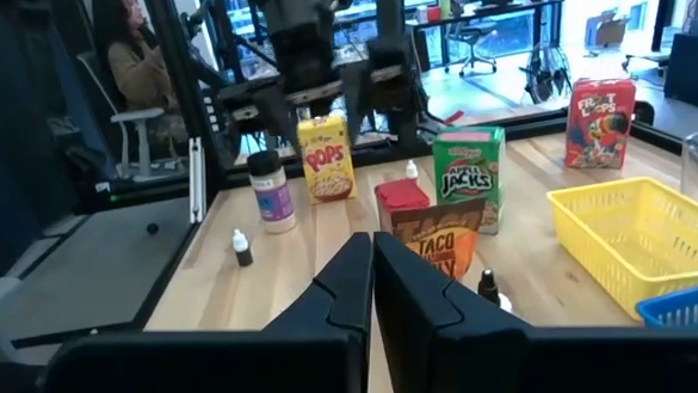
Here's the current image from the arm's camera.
> Give me the range from the camera to the surface at (196, 286). Reply in plain English.
18.3 inches, roughly.
> Would you say the surface at (446, 47) lies more than 400 inches from where the camera is? Answer yes or no.
No.
> State how much farther from the camera the surface at (148, 80) is than the surface at (679, 319). Reply in plain English.
That's about 62.6 inches.
> Roughly how far is the surface at (584, 203) from the surface at (654, 313) in the actual scene? Reply in plain English.
Approximately 6.8 inches.
